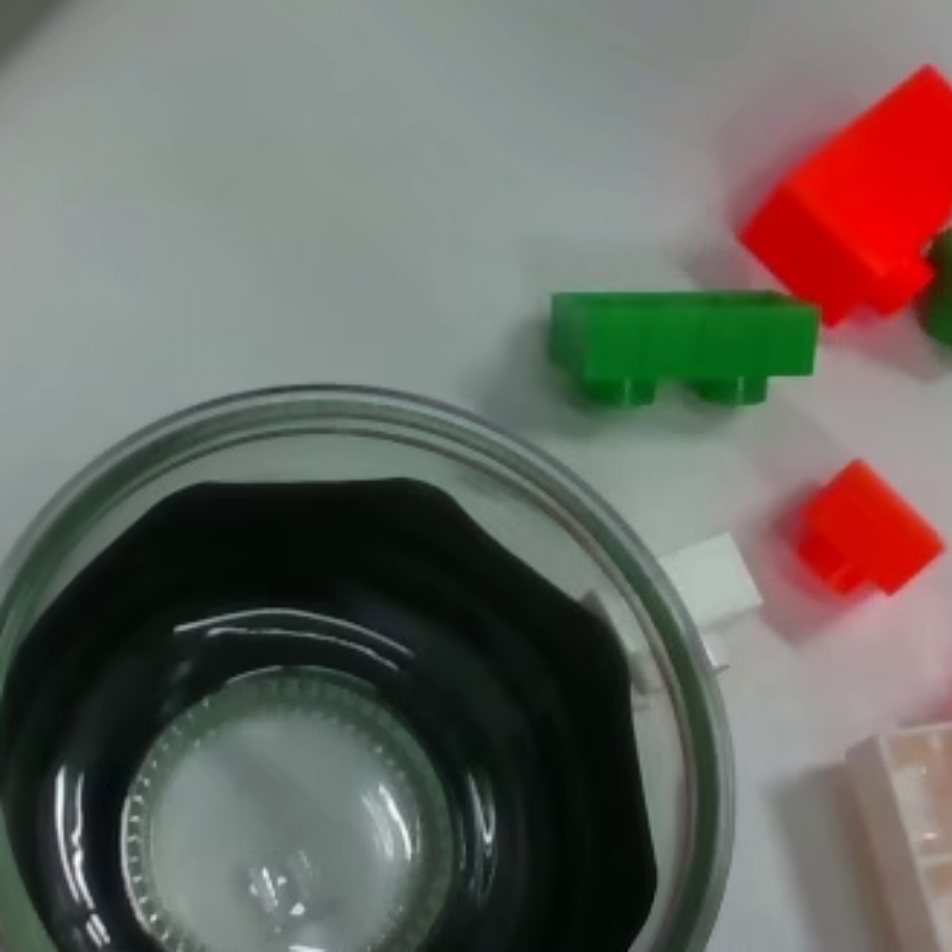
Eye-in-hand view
<question>What's the physical length of the green block at 684,342, in centimetres? Roughly is fine. Tell me briefly.</question>
<answer>I'd say 3 cm.</answer>
